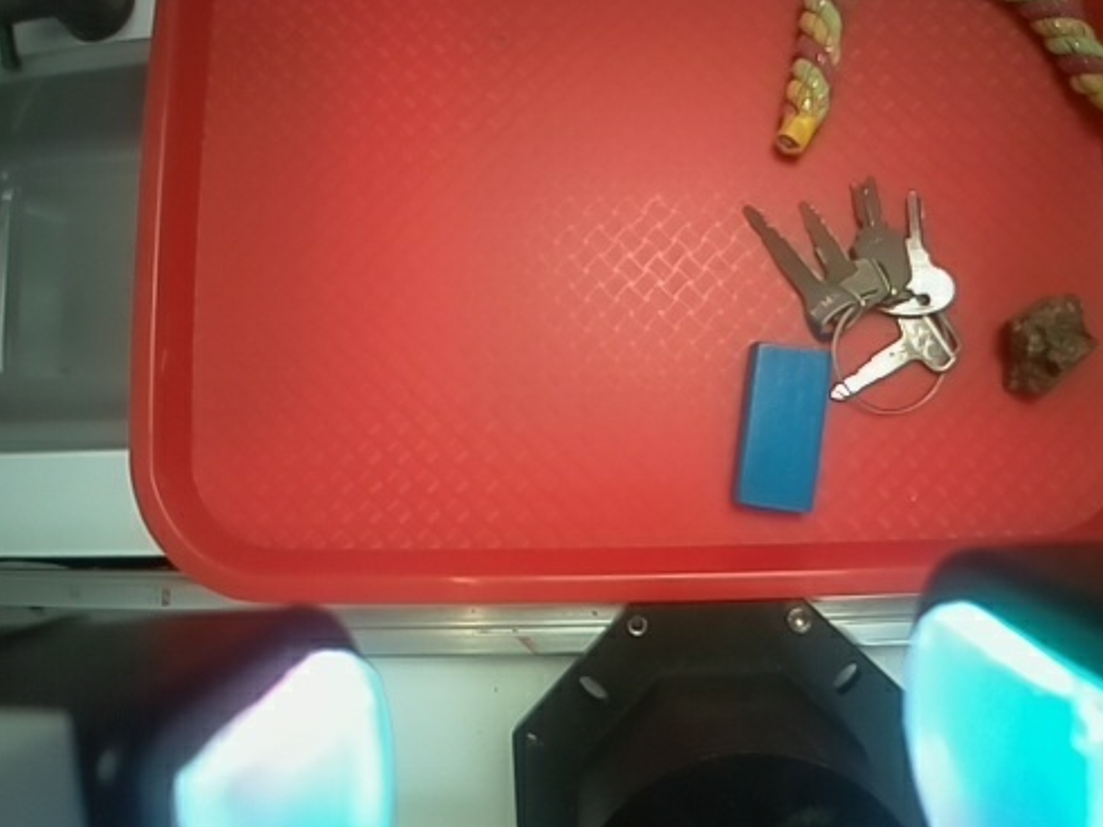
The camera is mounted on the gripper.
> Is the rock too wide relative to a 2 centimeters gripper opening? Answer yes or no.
yes
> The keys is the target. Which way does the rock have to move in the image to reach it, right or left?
left
